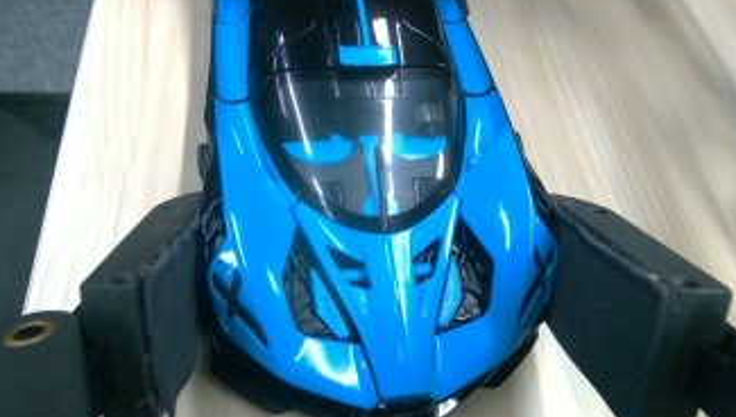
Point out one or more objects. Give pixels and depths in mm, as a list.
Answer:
- car [372,146]: 82 mm

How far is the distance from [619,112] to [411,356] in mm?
110

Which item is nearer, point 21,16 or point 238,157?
point 238,157

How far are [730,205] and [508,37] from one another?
7.6cm

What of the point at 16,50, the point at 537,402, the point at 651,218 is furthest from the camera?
the point at 16,50

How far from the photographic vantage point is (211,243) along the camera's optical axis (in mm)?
80

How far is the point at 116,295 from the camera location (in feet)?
0.194

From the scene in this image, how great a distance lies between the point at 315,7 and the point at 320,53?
1.0 centimetres

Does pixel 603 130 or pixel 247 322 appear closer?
pixel 247 322

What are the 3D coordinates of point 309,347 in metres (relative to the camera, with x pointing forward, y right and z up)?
(0.075, -0.009, -0.021)

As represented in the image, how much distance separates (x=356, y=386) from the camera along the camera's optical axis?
7.4cm

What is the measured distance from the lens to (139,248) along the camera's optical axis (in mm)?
68

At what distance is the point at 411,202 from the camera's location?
8.0 centimetres

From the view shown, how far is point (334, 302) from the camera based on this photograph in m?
0.077

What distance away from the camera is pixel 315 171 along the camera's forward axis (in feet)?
0.263

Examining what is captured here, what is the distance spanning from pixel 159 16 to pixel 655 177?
0.147m

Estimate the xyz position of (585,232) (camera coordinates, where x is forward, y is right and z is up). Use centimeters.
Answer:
(8.1, 3.4, -0.4)

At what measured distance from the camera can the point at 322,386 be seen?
7.4 centimetres
